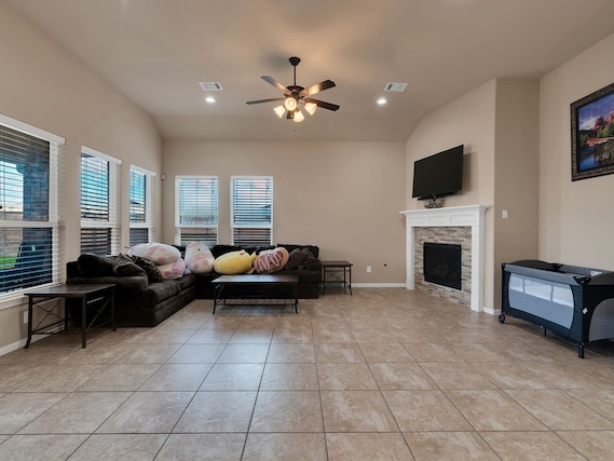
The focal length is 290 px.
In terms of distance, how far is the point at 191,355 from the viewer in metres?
2.75

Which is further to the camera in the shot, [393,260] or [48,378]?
[393,260]

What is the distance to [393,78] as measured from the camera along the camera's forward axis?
4.04 metres

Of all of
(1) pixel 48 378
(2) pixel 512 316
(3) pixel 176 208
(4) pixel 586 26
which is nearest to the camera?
(1) pixel 48 378

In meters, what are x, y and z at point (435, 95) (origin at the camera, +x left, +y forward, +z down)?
(-2.01, 4.62, -2.11)

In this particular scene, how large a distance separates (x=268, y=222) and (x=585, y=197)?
485 cm

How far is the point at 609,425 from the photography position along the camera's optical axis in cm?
178

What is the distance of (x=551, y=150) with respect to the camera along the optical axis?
3896 millimetres

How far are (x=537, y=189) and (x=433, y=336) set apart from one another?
2.62 m

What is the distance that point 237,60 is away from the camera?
356 centimetres

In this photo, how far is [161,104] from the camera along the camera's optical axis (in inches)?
194

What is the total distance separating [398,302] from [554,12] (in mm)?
3878

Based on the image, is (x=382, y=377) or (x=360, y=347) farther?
(x=360, y=347)

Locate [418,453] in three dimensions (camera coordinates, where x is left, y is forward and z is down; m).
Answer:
(-0.58, 1.55, 1.17)

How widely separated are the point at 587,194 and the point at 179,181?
6.46 meters

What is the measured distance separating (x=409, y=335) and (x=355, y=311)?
42.0 inches

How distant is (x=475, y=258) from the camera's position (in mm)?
4315

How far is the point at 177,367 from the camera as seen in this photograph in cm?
251

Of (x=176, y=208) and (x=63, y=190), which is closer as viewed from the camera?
(x=63, y=190)

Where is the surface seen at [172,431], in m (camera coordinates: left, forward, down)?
(0.79, 1.71, 1.17)

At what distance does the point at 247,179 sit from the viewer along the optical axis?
611 cm

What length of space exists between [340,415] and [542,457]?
3.49ft

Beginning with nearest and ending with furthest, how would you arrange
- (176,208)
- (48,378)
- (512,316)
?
(48,378), (512,316), (176,208)
